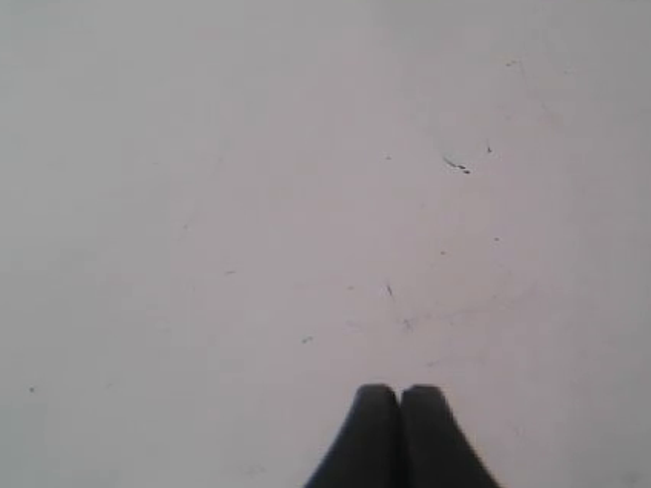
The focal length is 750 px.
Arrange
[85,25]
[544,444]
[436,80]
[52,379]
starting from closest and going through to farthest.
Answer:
1. [544,444]
2. [52,379]
3. [436,80]
4. [85,25]

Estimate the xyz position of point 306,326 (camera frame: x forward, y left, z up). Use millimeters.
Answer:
(281, 7, -30)

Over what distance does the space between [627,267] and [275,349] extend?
0.136 meters

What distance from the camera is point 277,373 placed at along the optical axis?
0.876ft

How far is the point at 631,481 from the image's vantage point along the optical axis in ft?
0.748

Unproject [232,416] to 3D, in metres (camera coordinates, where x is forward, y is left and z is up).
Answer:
(0.257, 0.031, -0.058)

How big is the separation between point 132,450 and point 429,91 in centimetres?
21.3

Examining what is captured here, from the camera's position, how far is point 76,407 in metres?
0.268

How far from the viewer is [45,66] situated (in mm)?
420

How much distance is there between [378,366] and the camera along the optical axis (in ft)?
0.869

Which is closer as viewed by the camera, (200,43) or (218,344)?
(218,344)

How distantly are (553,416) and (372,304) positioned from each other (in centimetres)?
7.8

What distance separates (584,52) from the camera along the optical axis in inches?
14.46

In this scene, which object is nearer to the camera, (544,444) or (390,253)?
(544,444)

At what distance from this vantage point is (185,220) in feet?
1.072

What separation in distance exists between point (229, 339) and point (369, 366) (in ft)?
0.173

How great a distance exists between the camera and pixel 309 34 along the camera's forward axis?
0.412 metres

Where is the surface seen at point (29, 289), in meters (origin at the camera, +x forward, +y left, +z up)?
(0.312, 0.116, -0.018)

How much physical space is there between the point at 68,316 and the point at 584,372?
191 mm

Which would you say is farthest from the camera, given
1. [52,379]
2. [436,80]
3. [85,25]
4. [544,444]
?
[85,25]

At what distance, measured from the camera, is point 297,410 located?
0.256 m

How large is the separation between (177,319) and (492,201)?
0.135 metres

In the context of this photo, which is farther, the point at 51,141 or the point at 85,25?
the point at 85,25
